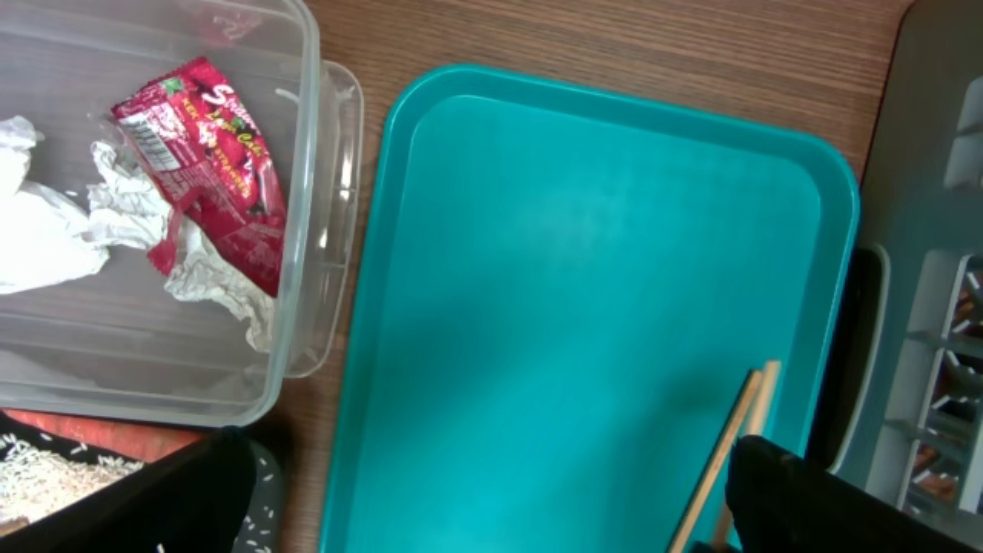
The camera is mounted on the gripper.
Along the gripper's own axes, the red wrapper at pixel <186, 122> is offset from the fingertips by 16.7 cm to the left, 3.0 cm up and 20.9 cm forward.
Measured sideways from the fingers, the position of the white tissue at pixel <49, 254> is 24.9 cm to the left.
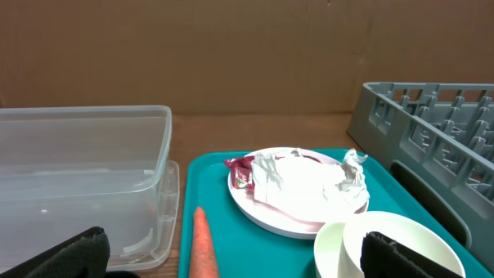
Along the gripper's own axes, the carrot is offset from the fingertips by 2.8 cm to the left, 13.0 cm down and 9.1 cm forward.
